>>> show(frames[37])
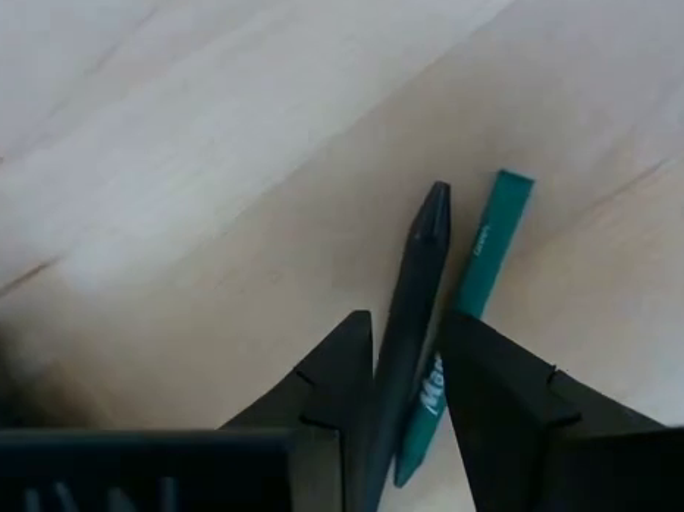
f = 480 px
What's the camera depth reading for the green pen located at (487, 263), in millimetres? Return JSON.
{"result_mm": 108}
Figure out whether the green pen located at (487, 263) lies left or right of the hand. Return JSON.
{"result": "right"}
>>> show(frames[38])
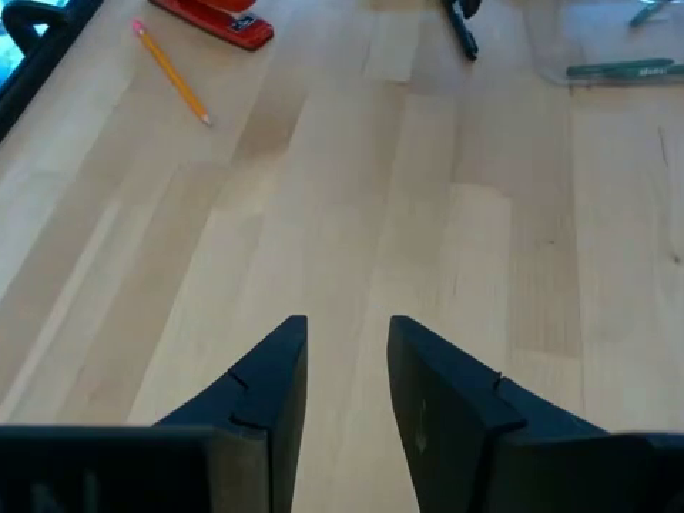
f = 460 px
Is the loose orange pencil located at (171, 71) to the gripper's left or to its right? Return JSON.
{"result": "left"}
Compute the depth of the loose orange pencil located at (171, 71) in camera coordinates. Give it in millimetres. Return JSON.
{"result_mm": 473}
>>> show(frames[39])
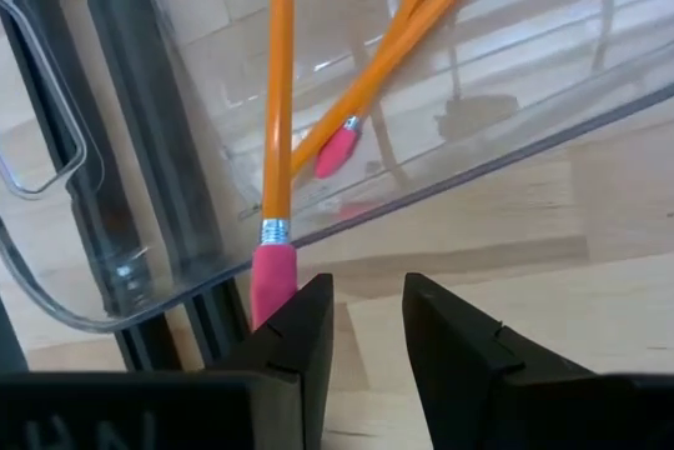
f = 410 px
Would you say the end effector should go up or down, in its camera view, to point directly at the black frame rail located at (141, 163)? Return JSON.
{"result": "up"}
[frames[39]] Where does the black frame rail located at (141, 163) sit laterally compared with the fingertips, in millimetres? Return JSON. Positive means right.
{"right_mm": -103}
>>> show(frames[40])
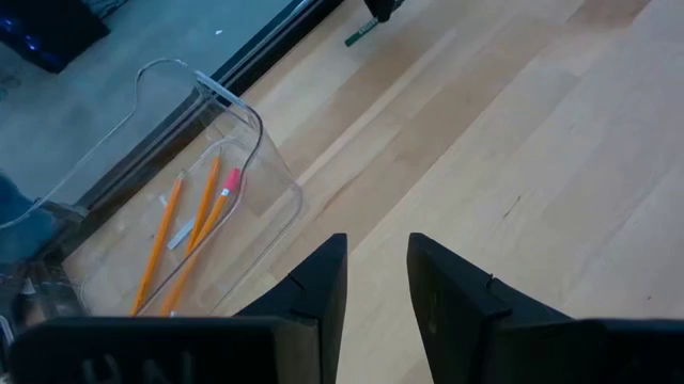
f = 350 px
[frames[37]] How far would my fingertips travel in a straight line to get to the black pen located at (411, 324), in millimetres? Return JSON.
{"result_mm": 4}
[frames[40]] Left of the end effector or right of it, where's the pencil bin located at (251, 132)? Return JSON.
{"result": "left"}
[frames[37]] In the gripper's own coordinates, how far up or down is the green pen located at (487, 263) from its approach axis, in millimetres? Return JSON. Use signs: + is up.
{"up_mm": 16}
